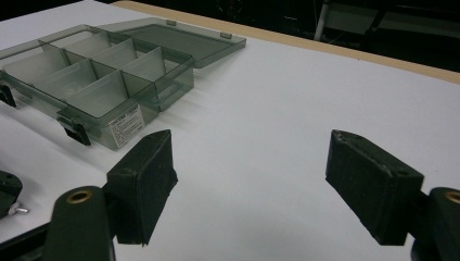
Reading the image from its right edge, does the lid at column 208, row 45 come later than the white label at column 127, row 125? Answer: no
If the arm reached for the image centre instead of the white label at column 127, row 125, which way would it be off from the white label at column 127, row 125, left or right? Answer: right
